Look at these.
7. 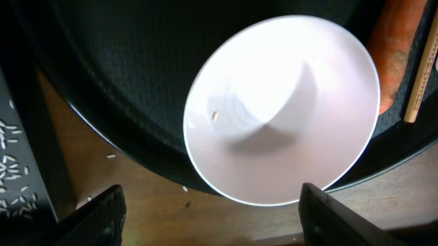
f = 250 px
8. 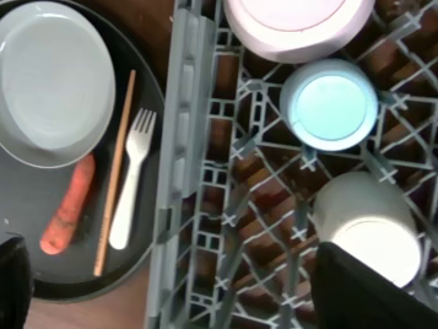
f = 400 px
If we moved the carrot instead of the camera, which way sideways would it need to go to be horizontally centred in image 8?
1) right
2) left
1)
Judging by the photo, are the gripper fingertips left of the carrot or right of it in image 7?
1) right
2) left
2)
